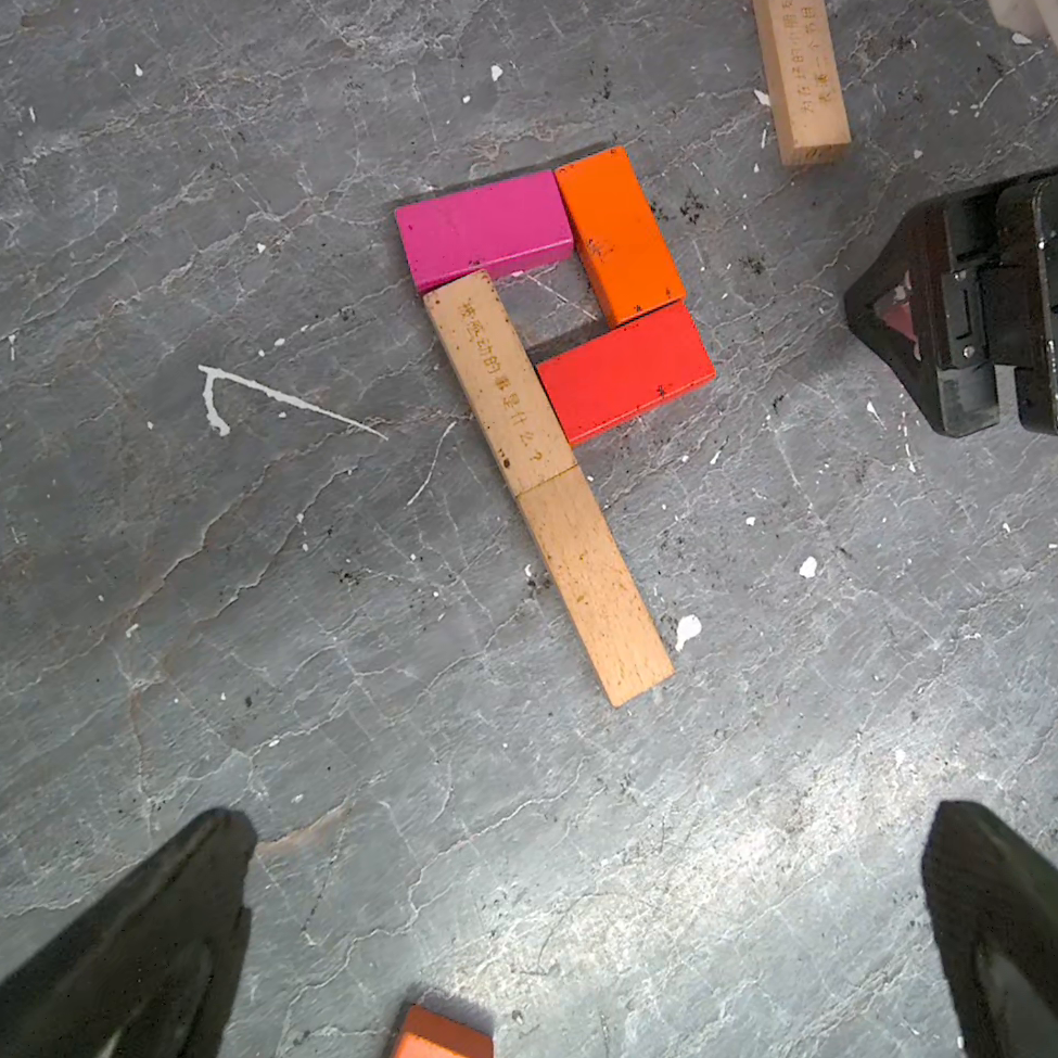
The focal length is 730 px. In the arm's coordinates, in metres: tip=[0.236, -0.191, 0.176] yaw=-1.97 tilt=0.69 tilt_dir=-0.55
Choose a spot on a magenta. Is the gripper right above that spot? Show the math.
Magenta: at (482, 226)
Where the gripper would land: (535, 708)
Error right in the picture ~ -0.023 m
Error up in the picture ~ 0.158 m
Picture right, in the arm's axes = (cos(yaw), sin(yaw)) = (cos(-1.97), sin(-1.97)) = (-0.389, -0.921)
Picture up, in the arm's axes = (-sin(yaw), cos(yaw)) = (0.921, -0.389)
Move = error right * picture right + error up * picture up = -0.023 * (-0.389, -0.921) + 0.158 * (0.921, -0.389) = (0.154, -0.040) m
Target = tip + move = (0.236, -0.191) + (0.154, -0.040) = (0.390, -0.231) m
Distance to move = sqrt(0.154**2 + (-0.040)**2) = 0.159 m
Lined up (within 0.02 m)? 0.159 >= 0.02, so no
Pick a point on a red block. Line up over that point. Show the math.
Red block: at (625, 369)
Where the gripper would land: (535, 708)
Error right in the picture ~ 0.029 m
Error up in the picture ~ 0.111 m
Picture right, in the arm's axes = (cos(yaw), sin(yaw)) = (cos(-1.97), sin(-1.97)) = (-0.389, -0.921)
Picture up, in the arm's axes = (-sin(yaw), cos(yaw)) = (0.921, -0.389)
Move = error right * picture right + error up * picture up = 0.029 * (-0.389, -0.921) + 0.111 * (0.921, -0.389) = (0.091, -0.070) m
Target = tip + move = (0.236, -0.191) + (0.091, -0.070) = (0.327, -0.261) m
Distance to move = sqrt(0.091**2 + (-0.070)**2) = 0.115 m
Lined up to begin with (within 0.02 m)? 0.115 >= 0.02, so no
